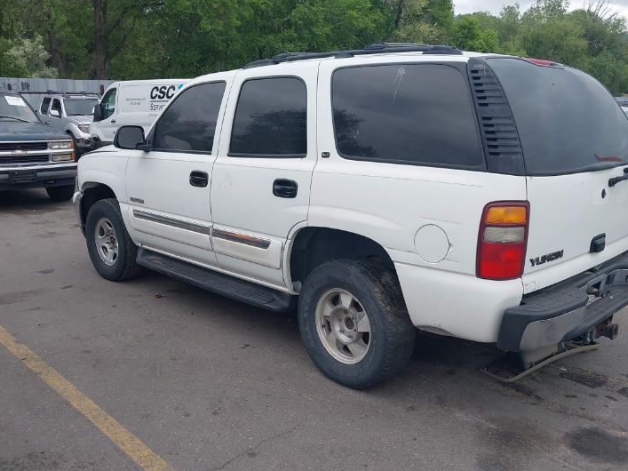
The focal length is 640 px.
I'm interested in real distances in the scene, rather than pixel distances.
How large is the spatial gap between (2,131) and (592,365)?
9265 millimetres

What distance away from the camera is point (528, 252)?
328 cm

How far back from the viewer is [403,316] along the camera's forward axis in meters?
3.72

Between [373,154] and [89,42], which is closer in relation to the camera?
[373,154]

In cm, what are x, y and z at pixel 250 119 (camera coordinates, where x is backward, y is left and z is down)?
(-457, 45, -83)

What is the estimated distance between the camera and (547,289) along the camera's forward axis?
351 centimetres

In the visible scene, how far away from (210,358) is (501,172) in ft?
8.03

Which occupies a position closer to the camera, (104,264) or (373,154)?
(373,154)

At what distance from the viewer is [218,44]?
111 feet

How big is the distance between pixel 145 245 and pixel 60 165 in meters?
5.64

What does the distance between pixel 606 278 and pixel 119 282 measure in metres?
4.42

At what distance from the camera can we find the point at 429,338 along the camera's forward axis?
486 centimetres

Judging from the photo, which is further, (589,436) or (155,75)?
(155,75)

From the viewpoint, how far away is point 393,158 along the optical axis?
11.9 feet

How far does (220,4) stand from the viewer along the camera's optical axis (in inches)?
1211

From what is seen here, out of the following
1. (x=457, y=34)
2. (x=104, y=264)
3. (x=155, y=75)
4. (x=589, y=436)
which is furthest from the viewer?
(x=457, y=34)

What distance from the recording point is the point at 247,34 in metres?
37.5

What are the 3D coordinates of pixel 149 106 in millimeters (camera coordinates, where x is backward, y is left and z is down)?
(-16428, 4182, -3292)

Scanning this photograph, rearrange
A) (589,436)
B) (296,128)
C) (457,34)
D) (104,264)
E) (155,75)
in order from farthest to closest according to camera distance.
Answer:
(457,34)
(155,75)
(104,264)
(296,128)
(589,436)

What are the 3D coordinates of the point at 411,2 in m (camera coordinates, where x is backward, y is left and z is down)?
(-50.53, -7.77, -18.51)

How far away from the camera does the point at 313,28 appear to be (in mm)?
39420

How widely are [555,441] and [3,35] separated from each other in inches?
1435

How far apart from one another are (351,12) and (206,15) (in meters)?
14.7
